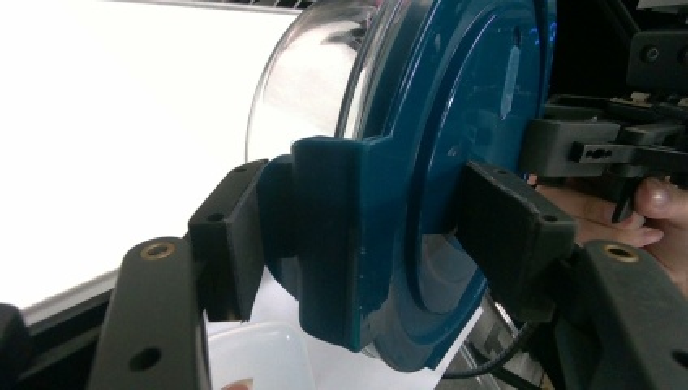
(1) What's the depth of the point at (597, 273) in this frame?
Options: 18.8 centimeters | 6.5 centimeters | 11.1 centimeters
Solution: 6.5 centimeters
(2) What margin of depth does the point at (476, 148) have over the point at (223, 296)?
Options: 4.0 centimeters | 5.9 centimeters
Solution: 4.0 centimeters
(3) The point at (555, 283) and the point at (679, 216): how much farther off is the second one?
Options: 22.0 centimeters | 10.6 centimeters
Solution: 10.6 centimeters
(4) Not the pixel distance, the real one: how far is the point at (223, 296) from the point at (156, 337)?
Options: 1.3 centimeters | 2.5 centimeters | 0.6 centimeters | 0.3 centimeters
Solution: 2.5 centimeters
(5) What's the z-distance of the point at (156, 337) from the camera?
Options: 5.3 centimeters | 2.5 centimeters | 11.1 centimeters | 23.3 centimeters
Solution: 5.3 centimeters
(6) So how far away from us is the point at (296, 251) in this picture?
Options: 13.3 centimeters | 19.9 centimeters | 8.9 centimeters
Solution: 8.9 centimeters
